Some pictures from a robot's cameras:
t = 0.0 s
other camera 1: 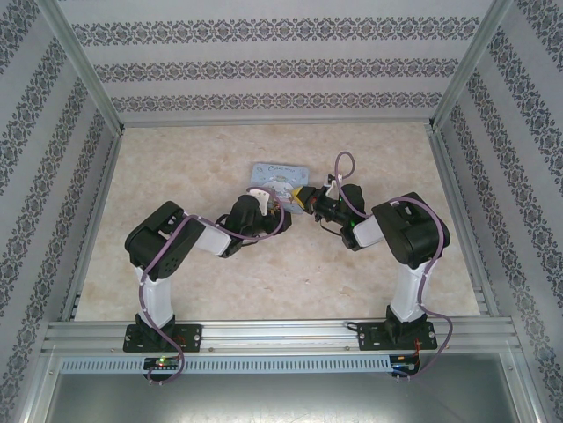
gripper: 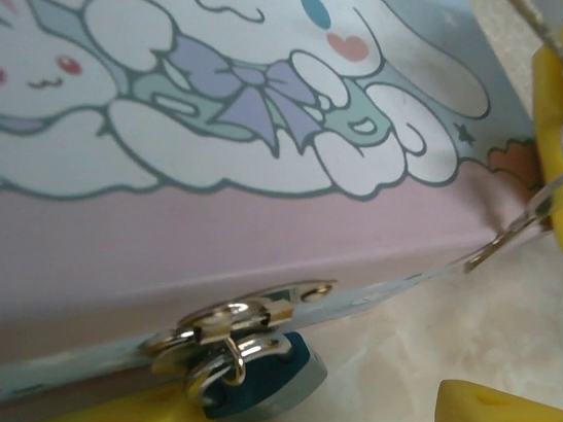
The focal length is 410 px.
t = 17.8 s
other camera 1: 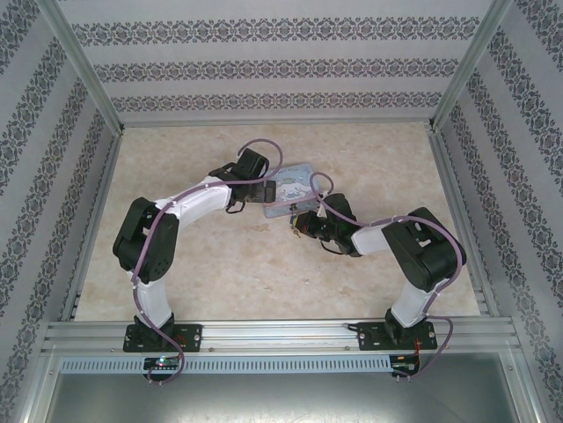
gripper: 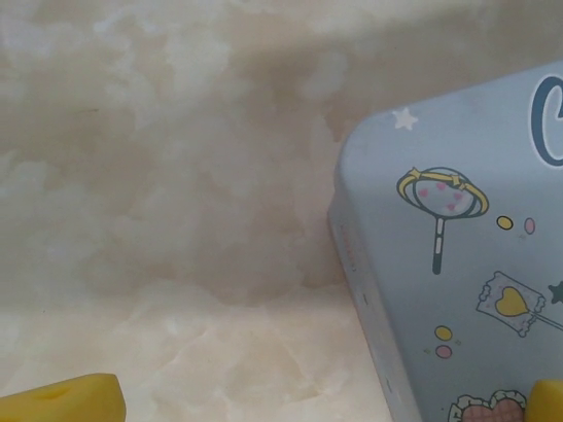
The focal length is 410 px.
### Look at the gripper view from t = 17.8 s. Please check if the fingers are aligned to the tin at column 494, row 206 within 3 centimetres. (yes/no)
No.

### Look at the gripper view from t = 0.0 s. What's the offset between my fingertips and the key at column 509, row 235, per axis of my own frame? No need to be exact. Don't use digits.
Right by three centimetres, up by four centimetres and forward by zero centimetres.

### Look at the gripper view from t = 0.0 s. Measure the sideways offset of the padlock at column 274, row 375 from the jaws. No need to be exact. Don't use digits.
Left by one centimetre.

